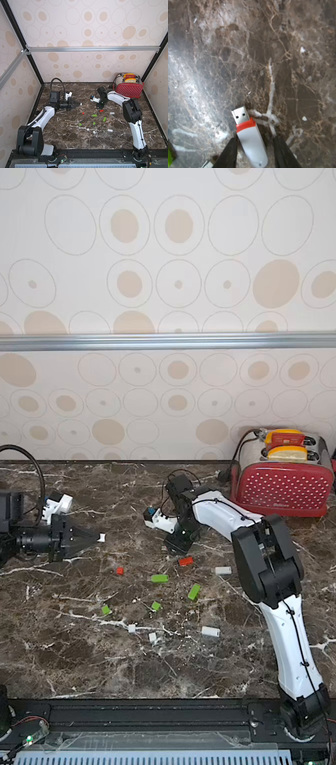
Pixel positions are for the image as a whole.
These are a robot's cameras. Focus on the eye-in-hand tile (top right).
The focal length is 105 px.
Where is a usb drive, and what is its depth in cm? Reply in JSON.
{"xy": [250, 143], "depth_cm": 9.0}
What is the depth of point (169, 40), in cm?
8.6
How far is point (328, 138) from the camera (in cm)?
9.5
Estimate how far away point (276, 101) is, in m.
0.091
